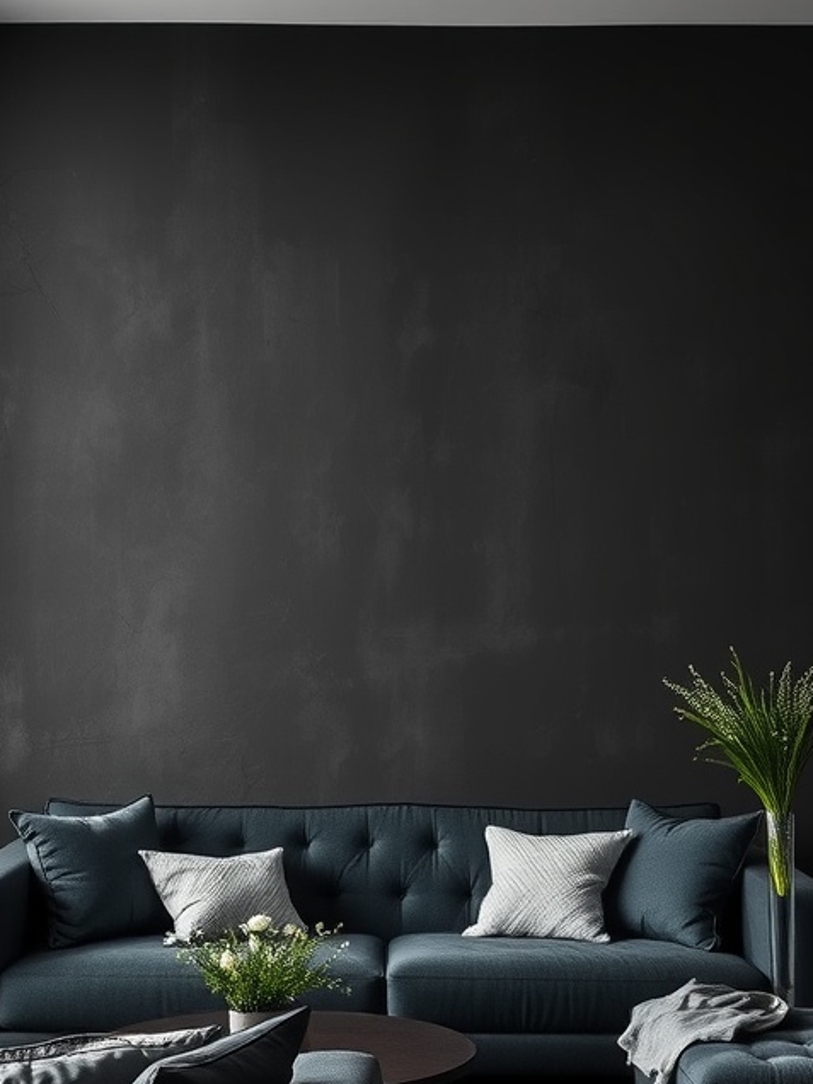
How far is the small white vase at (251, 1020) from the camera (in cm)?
371.3
